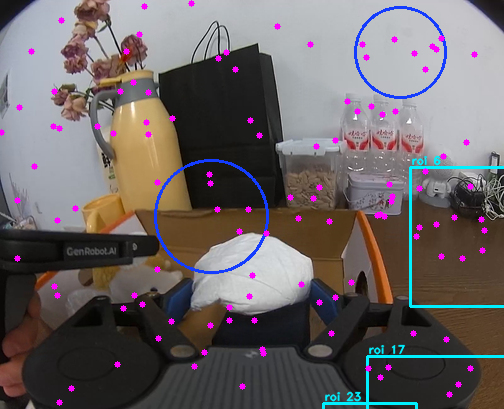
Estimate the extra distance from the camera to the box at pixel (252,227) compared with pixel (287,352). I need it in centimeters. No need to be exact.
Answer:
24 centimetres
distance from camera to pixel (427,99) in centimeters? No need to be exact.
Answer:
36 centimetres
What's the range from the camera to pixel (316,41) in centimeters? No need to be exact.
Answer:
39 centimetres
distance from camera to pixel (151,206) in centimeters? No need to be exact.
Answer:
40 centimetres
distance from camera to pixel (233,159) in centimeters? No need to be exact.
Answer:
46 centimetres
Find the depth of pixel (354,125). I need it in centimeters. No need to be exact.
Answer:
42 centimetres
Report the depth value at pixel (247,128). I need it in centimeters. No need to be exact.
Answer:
42 centimetres
